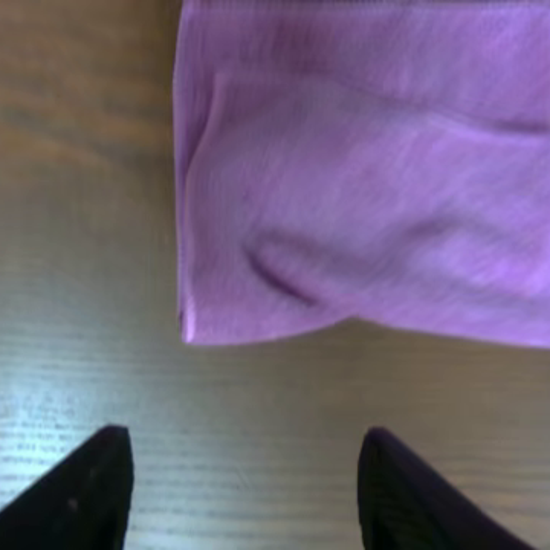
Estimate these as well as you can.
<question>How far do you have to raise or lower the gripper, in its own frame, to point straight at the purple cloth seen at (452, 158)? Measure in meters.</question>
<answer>up by 0.021 m</answer>
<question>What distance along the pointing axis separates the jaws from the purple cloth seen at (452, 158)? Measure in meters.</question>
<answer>0.158 m</answer>
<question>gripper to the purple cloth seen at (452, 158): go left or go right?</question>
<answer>right</answer>
